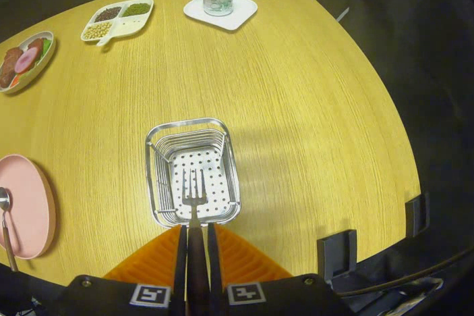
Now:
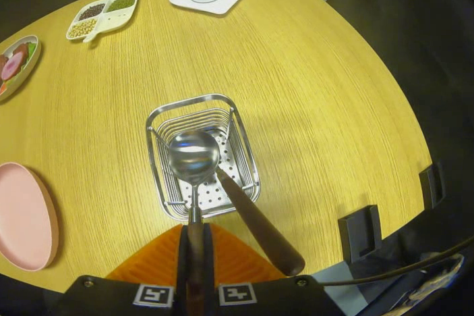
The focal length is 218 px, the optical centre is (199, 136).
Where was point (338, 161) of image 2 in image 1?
[324, 185]
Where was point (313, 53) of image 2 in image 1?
[317, 76]
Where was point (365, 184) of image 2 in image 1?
[348, 209]
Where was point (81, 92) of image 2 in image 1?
[91, 95]
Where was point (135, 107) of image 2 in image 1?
[139, 115]
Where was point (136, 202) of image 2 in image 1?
[130, 204]
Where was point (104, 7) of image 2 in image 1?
[120, 10]
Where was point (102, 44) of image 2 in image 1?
[115, 49]
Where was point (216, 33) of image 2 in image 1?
[225, 49]
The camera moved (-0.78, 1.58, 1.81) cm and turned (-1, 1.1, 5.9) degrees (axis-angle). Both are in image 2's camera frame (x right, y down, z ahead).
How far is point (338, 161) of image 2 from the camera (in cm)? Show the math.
Same point in image 1: (324, 185)
Lens distortion: too large to triangulate
Depth ≈ 22.7 cm
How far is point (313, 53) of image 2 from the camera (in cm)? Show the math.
Same point in image 1: (317, 76)
Lens distortion: too large to triangulate
Depth ≈ 28.1 cm
